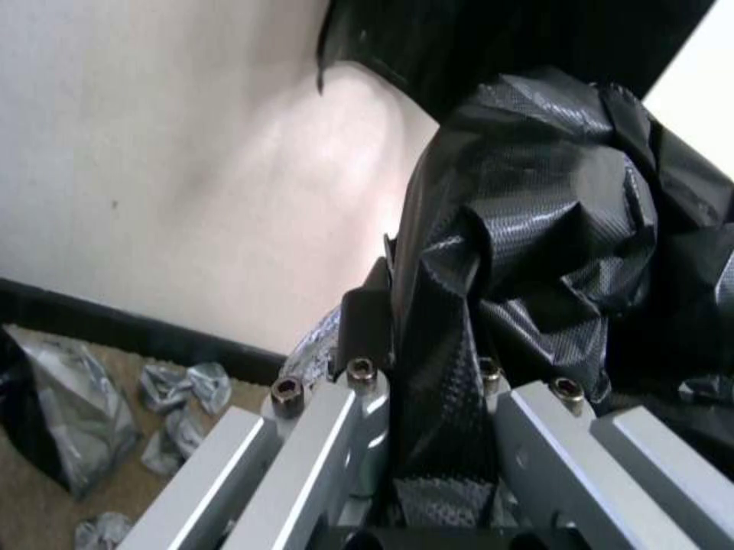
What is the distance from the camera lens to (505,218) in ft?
0.335

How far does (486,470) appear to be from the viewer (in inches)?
3.67

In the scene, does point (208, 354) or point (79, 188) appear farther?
point (208, 354)

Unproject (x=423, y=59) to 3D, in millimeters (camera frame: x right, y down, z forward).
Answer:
(48, -142, 323)

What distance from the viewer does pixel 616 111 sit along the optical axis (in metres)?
0.135

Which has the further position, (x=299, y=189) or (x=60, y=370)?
(x=299, y=189)

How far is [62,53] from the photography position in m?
0.292

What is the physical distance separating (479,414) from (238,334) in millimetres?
454

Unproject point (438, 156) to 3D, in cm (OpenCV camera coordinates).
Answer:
(2.3, -2.9, 11.9)

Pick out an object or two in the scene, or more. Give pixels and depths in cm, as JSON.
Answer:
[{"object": "trash bag", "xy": [550, 230], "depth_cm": 10.5}]

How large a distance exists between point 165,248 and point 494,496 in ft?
1.340

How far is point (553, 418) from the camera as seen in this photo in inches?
3.06

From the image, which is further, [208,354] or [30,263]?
[208,354]

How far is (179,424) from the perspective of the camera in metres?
0.451

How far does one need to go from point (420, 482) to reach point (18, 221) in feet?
1.481

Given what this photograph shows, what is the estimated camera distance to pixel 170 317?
1.508ft

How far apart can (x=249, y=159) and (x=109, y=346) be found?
0.267 meters

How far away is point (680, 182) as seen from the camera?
137mm
